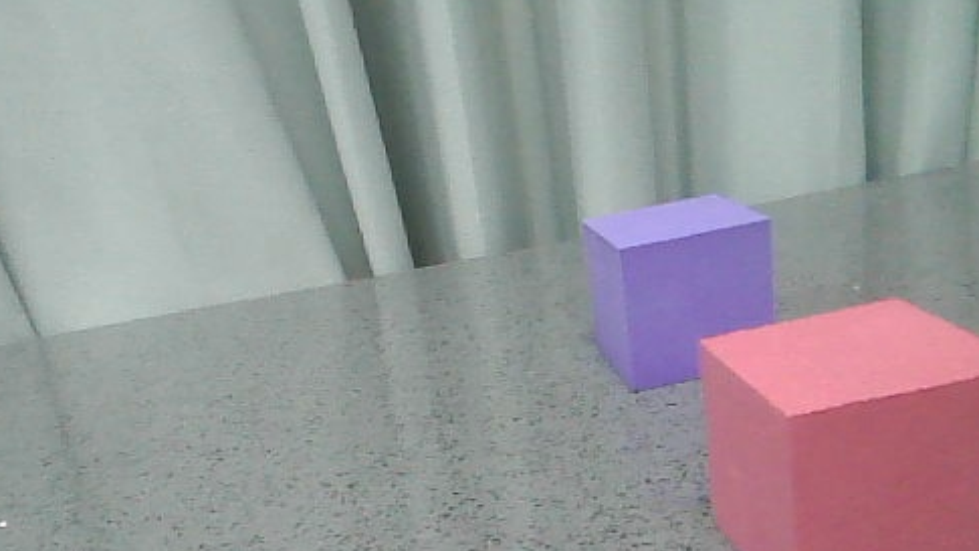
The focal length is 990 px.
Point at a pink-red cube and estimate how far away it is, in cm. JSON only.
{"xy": [868, 424], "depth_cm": 22.5}
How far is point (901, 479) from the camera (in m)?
0.232
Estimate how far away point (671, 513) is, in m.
0.305
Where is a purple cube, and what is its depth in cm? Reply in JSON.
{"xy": [681, 271], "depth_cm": 38.1}
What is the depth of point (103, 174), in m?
0.597
